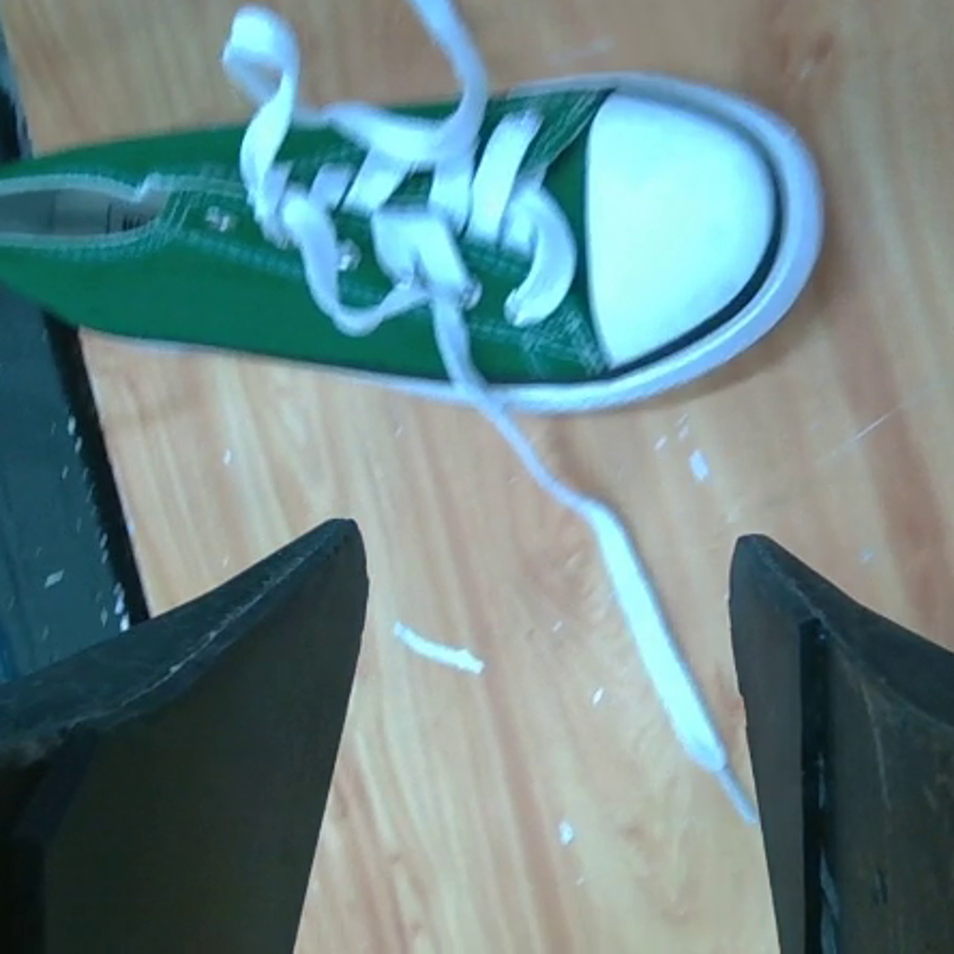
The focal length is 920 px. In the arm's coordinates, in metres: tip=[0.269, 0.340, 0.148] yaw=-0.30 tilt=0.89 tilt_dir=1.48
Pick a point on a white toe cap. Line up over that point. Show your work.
White toe cap: at (680, 209)
Where the gripper would land: (678, 486)
Gap right in the image ~ 0.009 m
Gap up in the image ~ 0.073 m
Image right, in the arm's axes = (cos(yaw), sin(yaw)) = (cos(-0.30), sin(-0.30)) = (0.955, -0.296)
Image up, in the arm's axes = (-sin(yaw), cos(yaw)) = (0.296, 0.955)
Move = gap right * image right + gap up * image up = 0.009 * (0.955, -0.296) + 0.073 * (0.296, 0.955) = (0.030, 0.067) m
Target = tip + move = (0.269, 0.340) + (0.030, 0.067) = (0.299, 0.407) m
Length of the move = sqrt(0.030**2 + 0.067**2) = 0.073 m
Lined up before moving (within 0.02 m)? 0.073 >= 0.02, so no
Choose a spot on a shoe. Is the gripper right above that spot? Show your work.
Shoe: at (530, 247)
Where the gripper would land: (678, 486)
Gap right in the image ~ -0.031 m
Gap up in the image ~ 0.066 m
Image right, in the arm's axes = (cos(yaw), sin(yaw)) = (cos(-0.30), sin(-0.30)) = (0.955, -0.296)
Image up, in the arm's axes = (-sin(yaw), cos(yaw)) = (0.296, 0.955)
Move = gap right * image right + gap up * image up = -0.031 * (0.955, -0.296) + 0.066 * (0.296, 0.955) = (-0.010, 0.072) m
Target = tip + move = (0.269, 0.340) + (-0.010, 0.072) = (0.259, 0.412) m
Length of the move = sqrt((-0.010)**2 + 0.072**2) = 0.073 m
Lined up (within 0.02 m)? 0.073 >= 0.02, so no
